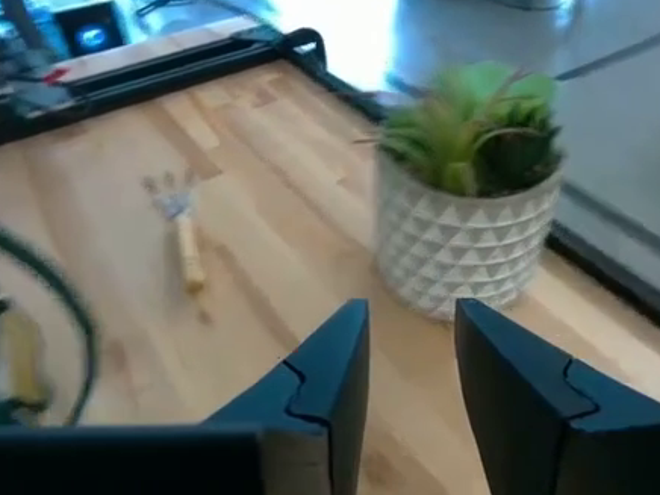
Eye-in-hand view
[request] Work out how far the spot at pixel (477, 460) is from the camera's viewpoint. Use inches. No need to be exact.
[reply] 12 inches
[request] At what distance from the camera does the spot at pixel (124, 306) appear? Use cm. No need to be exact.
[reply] 41 centimetres
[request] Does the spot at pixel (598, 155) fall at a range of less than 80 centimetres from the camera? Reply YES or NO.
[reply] NO
